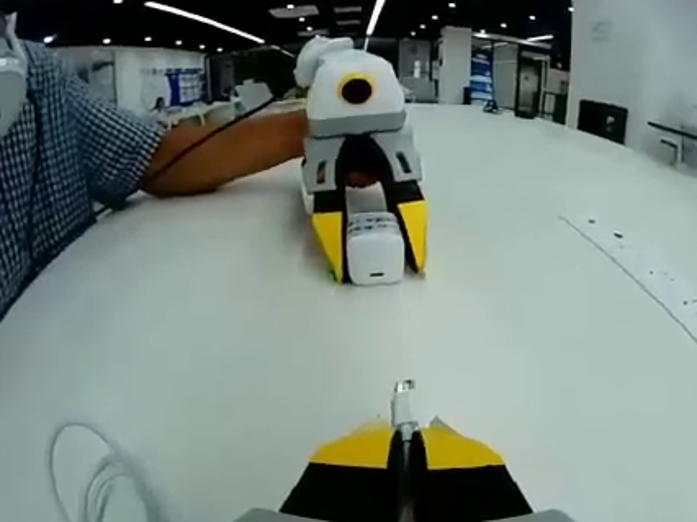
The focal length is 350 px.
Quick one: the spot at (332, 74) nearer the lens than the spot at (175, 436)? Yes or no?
no

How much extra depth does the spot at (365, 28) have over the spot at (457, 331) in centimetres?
about 540.7 cm

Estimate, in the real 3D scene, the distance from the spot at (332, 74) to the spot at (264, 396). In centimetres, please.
about 19.3 cm

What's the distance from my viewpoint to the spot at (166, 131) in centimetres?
about 40.1 cm

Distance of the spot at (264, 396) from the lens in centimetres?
about 14.8 cm

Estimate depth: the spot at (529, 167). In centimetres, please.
about 47.4 cm

